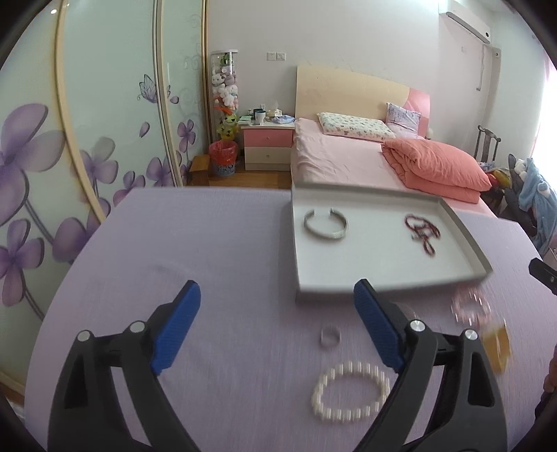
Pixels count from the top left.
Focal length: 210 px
What's the z-distance of pixel column 444, row 137 from the camera?
Options: 1.87 meters | 3.83 meters
-> 1.87 meters
What's the camera's distance to pixel column 318, row 162?
Options: 2.90 meters | 1.86 meters | 1.20 meters
-> 1.20 meters
Please determine how far apart pixel column 318, row 162 and pixel column 166, row 64 are.
Options: 0.37 meters | 1.23 meters | 0.82 meters | 0.55 meters
-> 1.23 meters
Compute the depth of pixel column 166, row 64 in camera coordinates.
Options: 0.97 meters | 0.23 meters | 0.48 meters | 0.11 meters
-> 0.97 meters
What's the distance to pixel column 265, row 79 from the camera position?
Options: 1.69 meters | 0.77 meters | 3.71 meters | 8.12 meters
-> 1.69 meters
how far away is pixel column 281, row 89 from the camera in this shot
Options: 0.38 meters | 0.82 meters | 1.76 meters | 3.77 meters
-> 1.76 meters
Let me know the depth of pixel column 356, row 58.
Options: 2.54 meters | 1.48 meters
-> 1.48 meters
Depth estimate for pixel column 415, row 331, please.
Options: 0.03 meters | 0.06 meters | 0.13 meters
-> 0.06 meters
